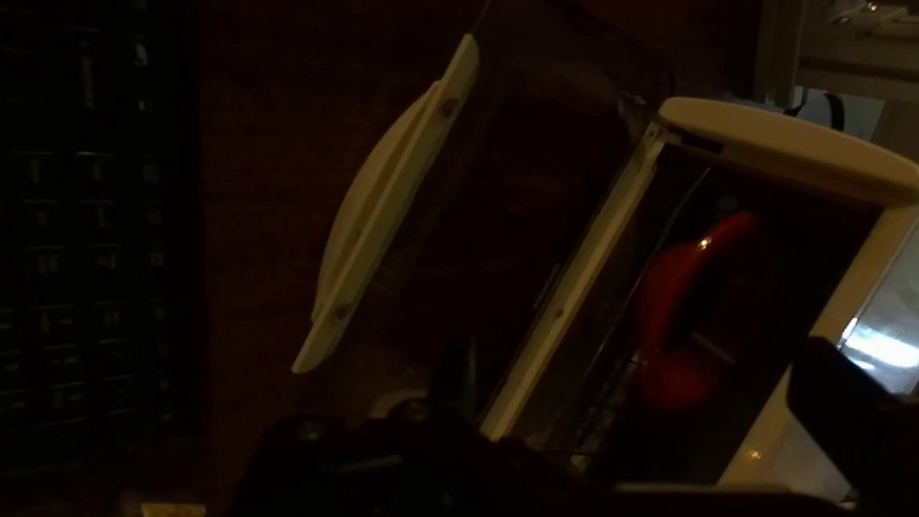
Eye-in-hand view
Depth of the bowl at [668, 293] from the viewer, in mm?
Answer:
357 millimetres
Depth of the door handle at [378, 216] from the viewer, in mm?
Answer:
301 millimetres
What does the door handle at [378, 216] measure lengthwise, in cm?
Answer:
20.2 centimetres
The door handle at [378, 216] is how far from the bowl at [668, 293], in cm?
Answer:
17.6 centimetres
